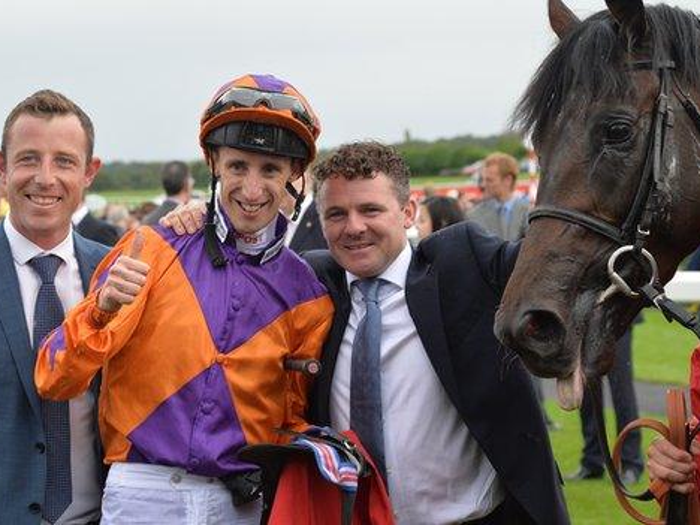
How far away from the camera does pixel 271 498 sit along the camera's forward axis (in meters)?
3.24

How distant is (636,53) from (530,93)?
28cm

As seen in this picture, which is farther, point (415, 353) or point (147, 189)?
point (147, 189)

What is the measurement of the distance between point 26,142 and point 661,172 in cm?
167

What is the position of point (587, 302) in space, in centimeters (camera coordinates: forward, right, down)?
(299, 56, 10)

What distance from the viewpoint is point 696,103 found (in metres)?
3.17

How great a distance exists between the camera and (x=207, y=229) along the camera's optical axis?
3392 millimetres

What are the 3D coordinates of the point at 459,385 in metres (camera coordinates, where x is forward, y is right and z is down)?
(3.36, 0.29, 0.32)

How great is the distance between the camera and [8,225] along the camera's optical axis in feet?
11.5

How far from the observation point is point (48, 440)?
3359mm

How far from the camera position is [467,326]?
3.40m

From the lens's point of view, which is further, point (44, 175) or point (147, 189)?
point (147, 189)

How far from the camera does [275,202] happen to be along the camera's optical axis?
3387mm

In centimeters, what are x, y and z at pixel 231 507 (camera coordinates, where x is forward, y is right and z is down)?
(324, -30, 62)

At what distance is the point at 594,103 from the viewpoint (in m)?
3.11

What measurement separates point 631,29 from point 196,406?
144 centimetres

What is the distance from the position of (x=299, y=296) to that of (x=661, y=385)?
32.4ft

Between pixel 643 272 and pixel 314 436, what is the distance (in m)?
0.92

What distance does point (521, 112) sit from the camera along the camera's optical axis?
10.8 feet

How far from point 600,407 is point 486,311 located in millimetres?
398
